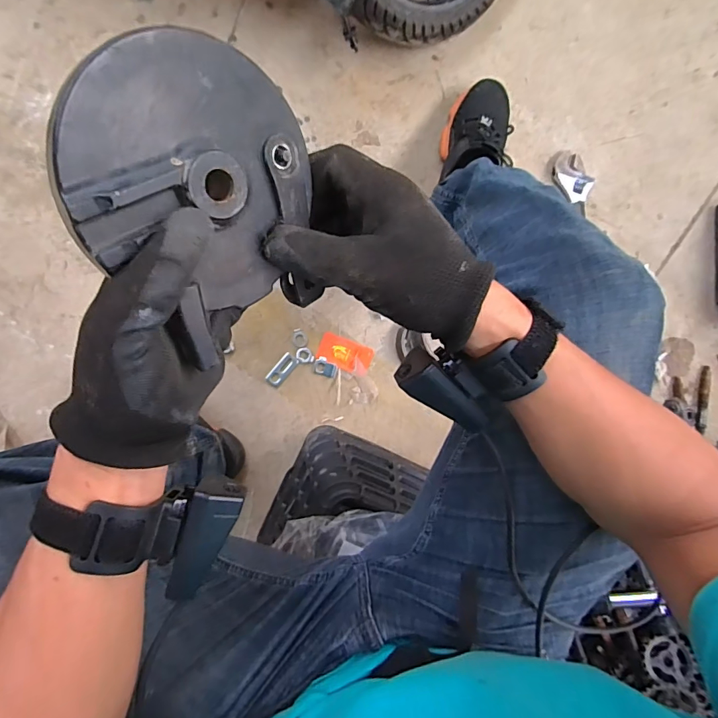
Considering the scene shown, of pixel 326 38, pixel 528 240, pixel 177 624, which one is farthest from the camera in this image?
pixel 326 38

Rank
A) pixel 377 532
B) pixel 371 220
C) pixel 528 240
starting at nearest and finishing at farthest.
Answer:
1. pixel 371 220
2. pixel 528 240
3. pixel 377 532

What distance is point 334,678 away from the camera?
0.346m

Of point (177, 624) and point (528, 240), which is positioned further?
point (528, 240)

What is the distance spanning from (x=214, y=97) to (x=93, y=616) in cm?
26.7

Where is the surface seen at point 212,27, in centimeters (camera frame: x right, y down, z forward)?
(-23.2, -52.1, 66.4)

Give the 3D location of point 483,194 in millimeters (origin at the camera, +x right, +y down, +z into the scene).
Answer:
(156, -209, 550)

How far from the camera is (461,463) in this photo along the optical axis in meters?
0.416

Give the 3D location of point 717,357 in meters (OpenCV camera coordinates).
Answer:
(0.694, -0.004, 0.861)

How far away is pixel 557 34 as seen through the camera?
0.763 m

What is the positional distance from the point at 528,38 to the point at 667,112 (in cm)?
30.1

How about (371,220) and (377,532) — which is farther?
(377,532)

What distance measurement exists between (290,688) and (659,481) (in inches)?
12.40

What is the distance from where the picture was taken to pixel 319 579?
422 mm

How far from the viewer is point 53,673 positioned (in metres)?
0.211

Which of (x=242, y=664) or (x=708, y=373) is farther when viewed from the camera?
(x=708, y=373)

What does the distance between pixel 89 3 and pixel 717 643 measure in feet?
3.266

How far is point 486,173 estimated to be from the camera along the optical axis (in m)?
0.563

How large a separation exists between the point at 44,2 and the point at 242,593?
0.867 metres

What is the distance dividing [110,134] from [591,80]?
2.952ft

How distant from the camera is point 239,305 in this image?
0.796 ft

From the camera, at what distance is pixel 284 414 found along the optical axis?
0.730 m

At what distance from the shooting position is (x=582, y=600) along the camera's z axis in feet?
1.244
